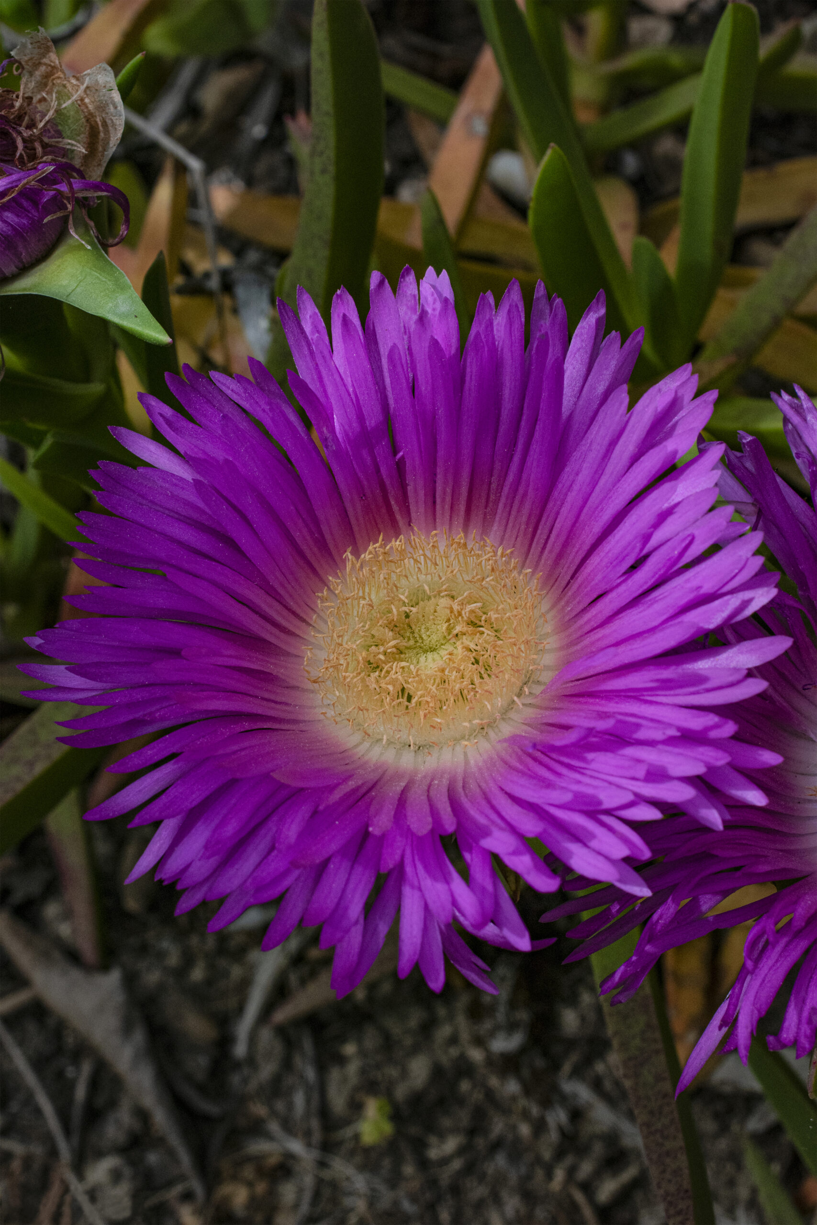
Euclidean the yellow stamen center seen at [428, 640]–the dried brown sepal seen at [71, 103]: 8.7 cm
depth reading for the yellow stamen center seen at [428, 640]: 23.0 cm
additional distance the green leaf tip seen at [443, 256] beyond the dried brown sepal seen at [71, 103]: 2.9 cm
